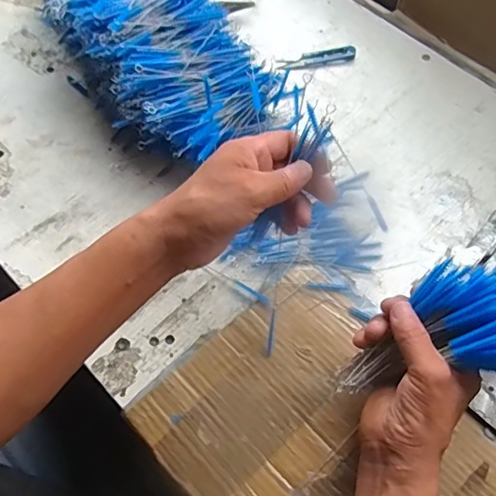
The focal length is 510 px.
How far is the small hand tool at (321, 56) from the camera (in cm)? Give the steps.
Edge pixels: (278, 66), (356, 52)
Real size across the line of sight: about 10.2 cm
Size in the image = sqrt((356 - 278)^2 + (66 - 52)^2) = 79 px
Depth = focal length * real size / size in the image = 510 * 10.2 / 79 = 65.8 cm
